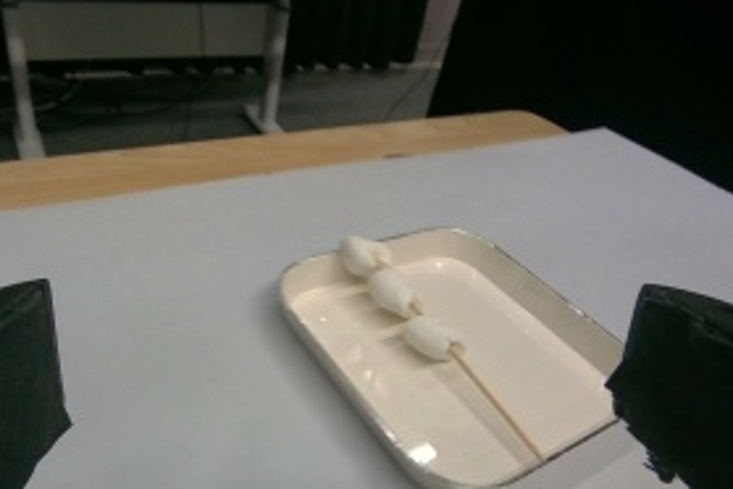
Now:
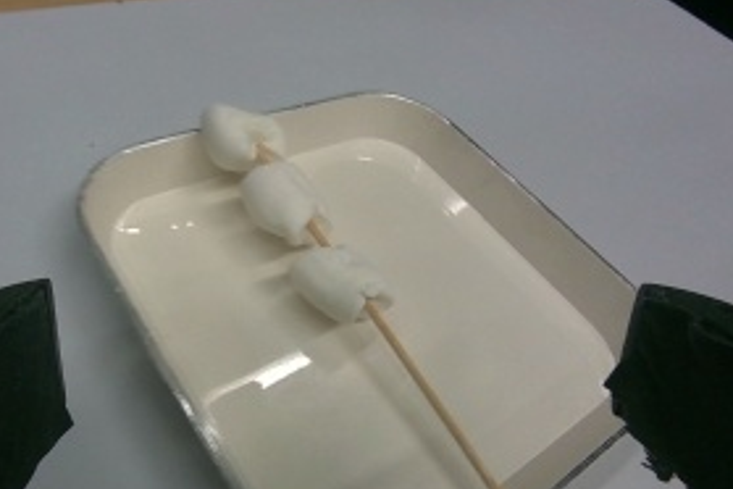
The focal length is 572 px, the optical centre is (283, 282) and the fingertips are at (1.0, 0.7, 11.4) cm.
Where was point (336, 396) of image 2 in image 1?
[434, 402]
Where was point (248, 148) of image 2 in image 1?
[371, 261]
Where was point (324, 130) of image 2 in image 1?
[413, 251]
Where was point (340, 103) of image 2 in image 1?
[423, 235]
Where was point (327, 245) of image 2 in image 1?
[423, 315]
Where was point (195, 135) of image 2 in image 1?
[336, 254]
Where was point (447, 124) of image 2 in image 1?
[493, 247]
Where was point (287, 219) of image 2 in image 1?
[399, 300]
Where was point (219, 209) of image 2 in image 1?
[351, 298]
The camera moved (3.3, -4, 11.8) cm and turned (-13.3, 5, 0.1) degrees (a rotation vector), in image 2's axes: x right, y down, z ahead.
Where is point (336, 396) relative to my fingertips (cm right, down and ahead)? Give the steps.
In image 1: (434, 402)
Lens distortion: small
Corrected for the turn = (434, 402) rotated by (13.3, -5, -0.1) degrees = (379, 266)
Shift in y = 266 - 396 = -130 px
Pixels from centre = 266 - 282 = -16 px
Depth = (focal length * move down - pixels from centre * move ahead) / shift = (572 * (-4) - (-16) * 11.8) / (-130) = (-2288 - (-188.8)) / (-130) = -2099.2 / (-130) = 16.1 cm
Right of the camera = (x - centre x) * depth / focal length = (336 - 283) * 16.1 / 572 = 1.5 cm
Down from the camera = (y - centre y) * depth / focal length = (396 - 282) * 16.1 / 572 = 3.2 cm
From the fingertips = (right, down, depth) - fingertips = (1.5, 3.2, 16.1) - (1.0, 0.7, 11.4) = (0.5, 2.5, 4.7) cm
Would the fingertips close on that exact spot? no
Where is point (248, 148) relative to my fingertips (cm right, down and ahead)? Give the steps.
In image 1: (371, 261)
Lens distortion: small
Corrected for the turn = (371, 261) rotated by (13.3, -5, -0.1) degrees = (322, 125)
Shift in x = 322 - 248 = 74 px
Pixels from centre = 322 - 283 = 39 px
Depth = (focal length * move right - pixels from centre * move ahead) / shift = (572 * 3.3 - 39 * 11.8) / 74 = (1887.6 - 460.2) / 74 = 1427.4 / 74 = 19.3 cm
Right of the camera = (x - centre x) * depth / focal length = (248 - 283) * 19.3 / 572 = -1.2 cm
Down from the camera = (y - centre y) * depth / focal length = (148 - 282) * 19.3 / 572 = -4.5 cm
From the fingertips = (right, down, depth) - fingertips = (-1.2, -4.5, 19.3) - (1.0, 0.7, 11.4) = (-2.2, -5.2, 7.9) cm
Would the fingertips close on that exact spot? no
